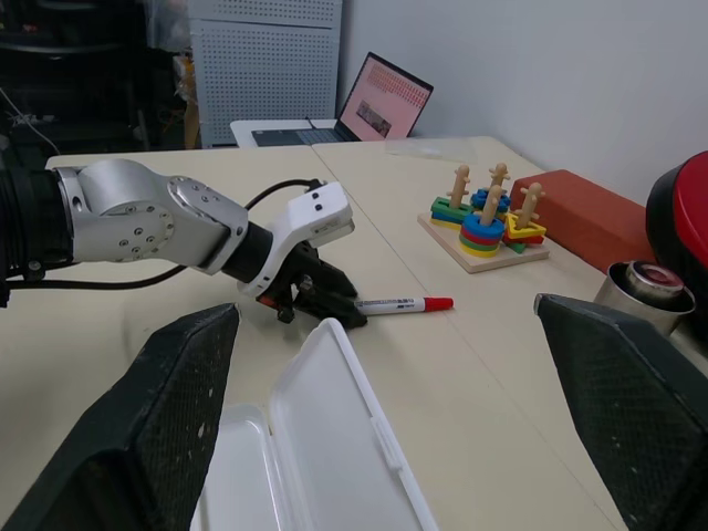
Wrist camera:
point <271, 459> depth: 287 mm
real distance point <511, 204> to point <53, 460>: 610 mm
depth at point <172, 188>: 294 mm
point <175, 420> distance to camera: 67 mm
point <53, 460> depth from viewpoint: 56 mm
distance from point <529, 199> to point <358, 294>: 230 mm
3D dist point <271, 459> to point <172, 188>: 193 mm
